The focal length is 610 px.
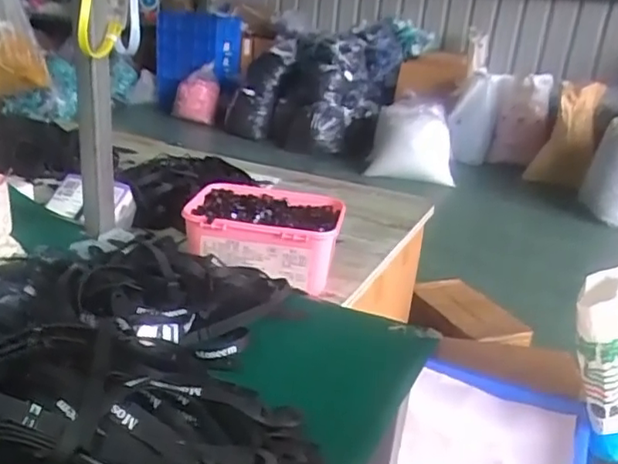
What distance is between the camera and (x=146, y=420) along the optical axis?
15.89 inches

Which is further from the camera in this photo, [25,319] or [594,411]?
[594,411]

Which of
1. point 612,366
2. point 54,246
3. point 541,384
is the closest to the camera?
point 54,246

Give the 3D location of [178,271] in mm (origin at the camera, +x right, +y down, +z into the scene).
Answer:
(-142, 43, 656)

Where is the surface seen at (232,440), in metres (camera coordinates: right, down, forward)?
(-0.053, 0.143, 0.416)

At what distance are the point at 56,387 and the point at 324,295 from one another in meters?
0.486

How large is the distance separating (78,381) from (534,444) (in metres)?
1.058

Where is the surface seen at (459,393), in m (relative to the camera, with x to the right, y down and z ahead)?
(0.332, 0.358, 1.375)

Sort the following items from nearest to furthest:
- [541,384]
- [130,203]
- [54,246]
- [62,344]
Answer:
1. [62,344]
2. [54,246]
3. [130,203]
4. [541,384]

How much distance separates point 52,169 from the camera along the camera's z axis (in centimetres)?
136.2

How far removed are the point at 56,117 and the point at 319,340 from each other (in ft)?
3.697

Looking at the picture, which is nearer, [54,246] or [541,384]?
[54,246]

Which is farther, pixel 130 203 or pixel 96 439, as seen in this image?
pixel 130 203

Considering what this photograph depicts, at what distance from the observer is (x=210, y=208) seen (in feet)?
2.979

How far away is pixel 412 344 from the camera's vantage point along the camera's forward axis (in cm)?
62.2

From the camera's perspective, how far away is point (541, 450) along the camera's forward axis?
1.207 meters

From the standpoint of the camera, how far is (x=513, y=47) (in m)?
2.709

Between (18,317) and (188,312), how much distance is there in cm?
19.2

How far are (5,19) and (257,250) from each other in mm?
539

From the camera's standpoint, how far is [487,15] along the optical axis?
236.7 centimetres

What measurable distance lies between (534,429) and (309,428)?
0.945 metres

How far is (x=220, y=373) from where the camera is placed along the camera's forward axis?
543mm

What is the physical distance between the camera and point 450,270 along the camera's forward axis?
8.460 feet
